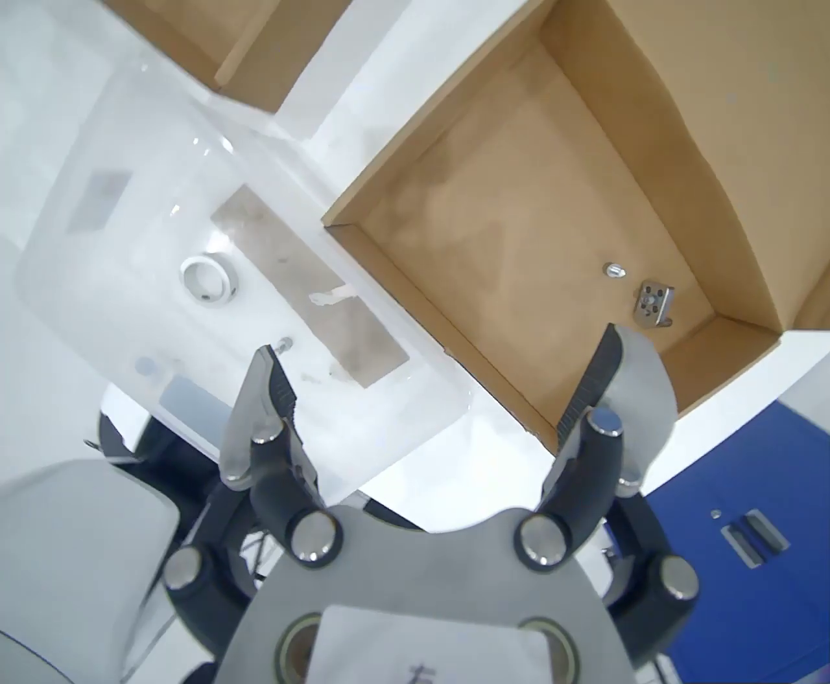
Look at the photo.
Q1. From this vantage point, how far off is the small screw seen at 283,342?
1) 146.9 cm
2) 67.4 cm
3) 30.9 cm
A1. 3) 30.9 cm

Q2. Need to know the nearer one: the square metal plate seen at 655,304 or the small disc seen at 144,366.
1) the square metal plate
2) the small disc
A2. 2) the small disc

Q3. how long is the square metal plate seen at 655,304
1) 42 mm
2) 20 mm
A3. 1) 42 mm

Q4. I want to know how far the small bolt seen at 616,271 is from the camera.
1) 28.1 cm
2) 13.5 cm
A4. 1) 28.1 cm

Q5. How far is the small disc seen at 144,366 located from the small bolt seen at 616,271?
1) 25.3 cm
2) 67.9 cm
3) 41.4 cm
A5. 3) 41.4 cm

